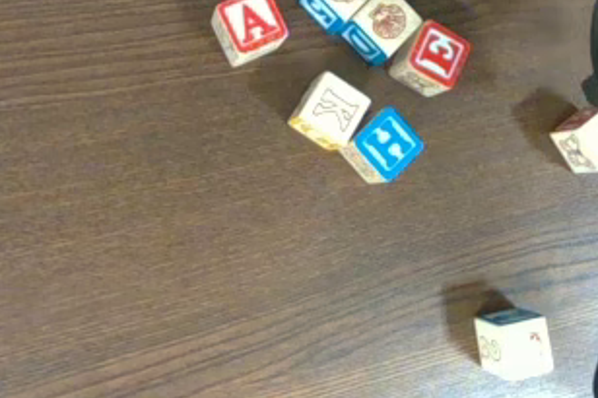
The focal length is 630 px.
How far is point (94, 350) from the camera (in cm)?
33.0
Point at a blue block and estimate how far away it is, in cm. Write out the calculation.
Position in the image: (389, 142)
Endpoints: (369, 122), (407, 163)
Span in the image = √((407 − 369)² + (163 − 122)²) = 56 px
Real span ≈ 3.1 cm
Distance = focal length × real span ÷ span in the image = 630 × 3.1 ÷ 56 = 34.9 cm
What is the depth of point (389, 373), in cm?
36.3
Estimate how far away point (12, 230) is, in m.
0.328
